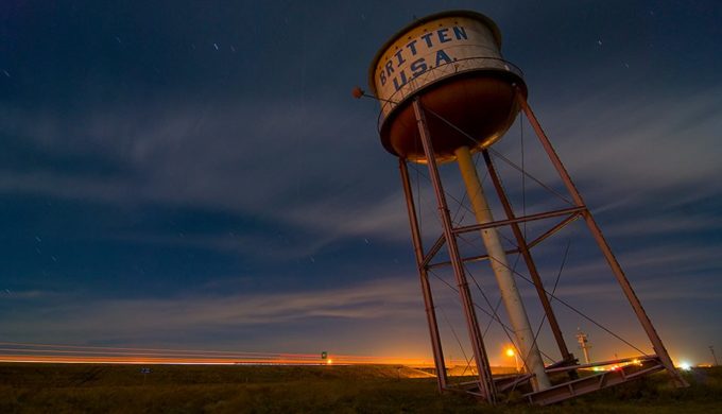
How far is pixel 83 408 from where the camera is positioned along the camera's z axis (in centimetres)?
1398

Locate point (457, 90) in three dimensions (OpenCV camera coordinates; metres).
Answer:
(3.73, -4.52, 13.08)

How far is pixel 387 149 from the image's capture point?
16438 mm

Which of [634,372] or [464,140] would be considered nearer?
[634,372]

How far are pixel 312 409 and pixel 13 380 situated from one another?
26462 mm

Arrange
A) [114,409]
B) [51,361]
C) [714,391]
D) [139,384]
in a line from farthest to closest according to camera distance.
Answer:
[51,361], [139,384], [114,409], [714,391]

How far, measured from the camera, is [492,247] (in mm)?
13633

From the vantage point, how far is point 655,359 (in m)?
9.76

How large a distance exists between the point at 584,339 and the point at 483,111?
5157 cm

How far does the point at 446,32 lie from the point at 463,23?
992 mm

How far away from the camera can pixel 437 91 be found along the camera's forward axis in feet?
43.6

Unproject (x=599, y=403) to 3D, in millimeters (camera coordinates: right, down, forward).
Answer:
(7412, 6124, 10469)

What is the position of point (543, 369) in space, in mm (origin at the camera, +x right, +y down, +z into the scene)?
(6549, 5862, 12109)

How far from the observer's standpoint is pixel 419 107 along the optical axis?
13.4 m

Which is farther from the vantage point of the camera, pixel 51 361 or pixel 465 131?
pixel 51 361

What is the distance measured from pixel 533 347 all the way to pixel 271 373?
3201 centimetres

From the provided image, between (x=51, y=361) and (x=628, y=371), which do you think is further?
(x=51, y=361)

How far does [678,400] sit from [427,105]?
1235 centimetres

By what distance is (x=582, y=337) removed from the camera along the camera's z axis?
50281 mm

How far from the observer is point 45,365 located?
1160 inches

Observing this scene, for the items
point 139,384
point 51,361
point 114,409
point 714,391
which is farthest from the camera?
point 51,361

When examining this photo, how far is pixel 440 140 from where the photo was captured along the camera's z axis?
50.9 ft

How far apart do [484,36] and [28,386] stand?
3478cm
